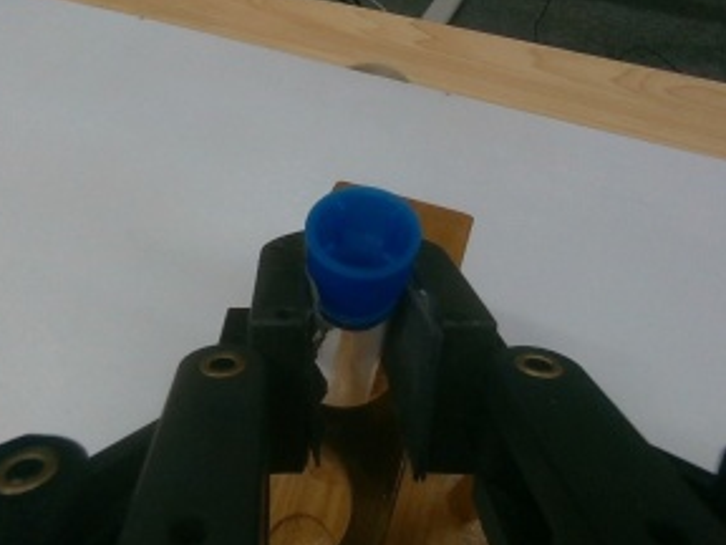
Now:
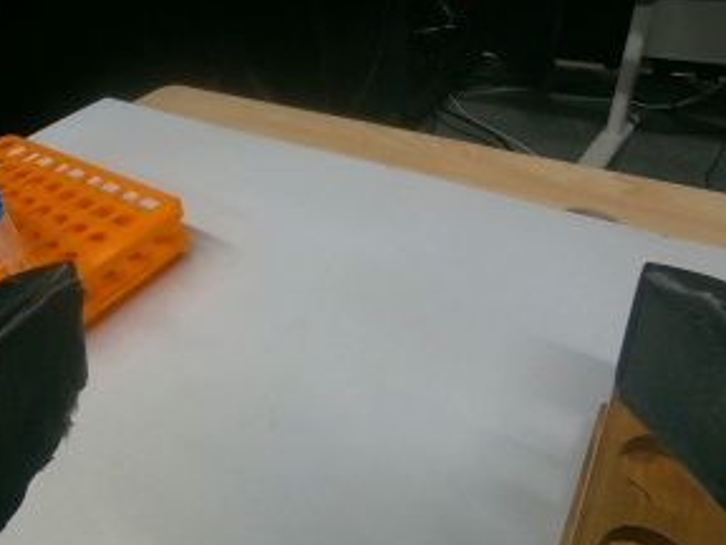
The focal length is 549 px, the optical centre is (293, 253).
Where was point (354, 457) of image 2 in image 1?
[26, 426]
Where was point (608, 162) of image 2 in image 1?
[452, 16]
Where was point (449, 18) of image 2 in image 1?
out of view
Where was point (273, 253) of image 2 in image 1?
out of view
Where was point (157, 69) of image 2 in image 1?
out of view
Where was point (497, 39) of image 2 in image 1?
out of view
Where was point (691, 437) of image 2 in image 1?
on the gripper
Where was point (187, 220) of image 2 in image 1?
out of view
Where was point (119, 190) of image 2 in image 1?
out of view
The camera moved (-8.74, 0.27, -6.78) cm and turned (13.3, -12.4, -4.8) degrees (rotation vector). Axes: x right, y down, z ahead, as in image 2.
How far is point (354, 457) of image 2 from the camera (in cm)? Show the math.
Same point in image 1: (26, 426)
Lens distortion: small
Without the rotation = (26, 426) rotated by (-13.3, 12.4, 4.8) degrees = (124, 539)
Shift in x = 124 - 354 = -230 px
Pixels from centre = 124 - 293 = -169 px
Depth = (focal length * move right - pixels from centre * move ahead) / shift = (549 * (-8.74) - (-169) * (-6.78)) / (-230) = (-4798.26 - 1145.82) / (-230) = -5944.08 / (-230) = 25.8 cm
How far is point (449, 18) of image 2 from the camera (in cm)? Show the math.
Same point in image 1: out of view, so can't triangulate
Estimated depth: about 180.9 cm
